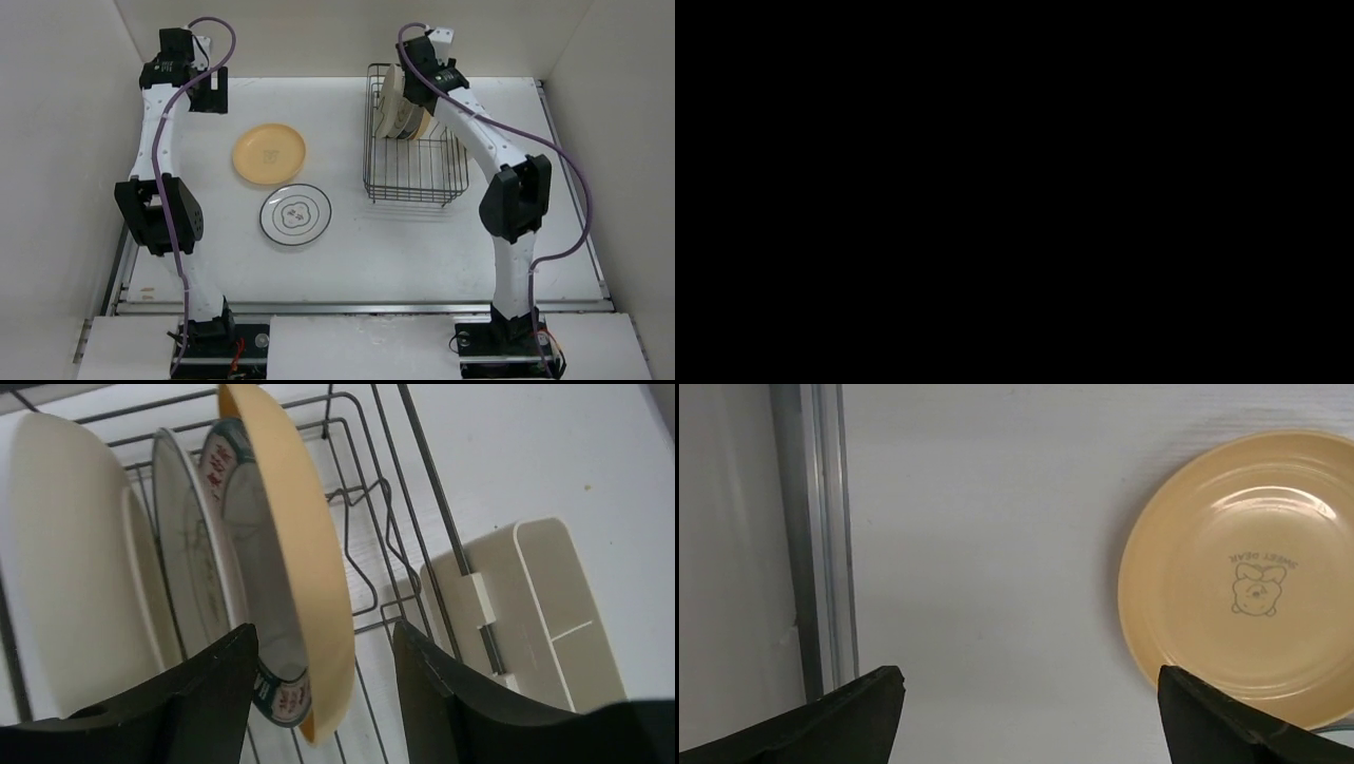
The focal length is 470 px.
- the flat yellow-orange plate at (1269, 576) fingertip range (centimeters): 24
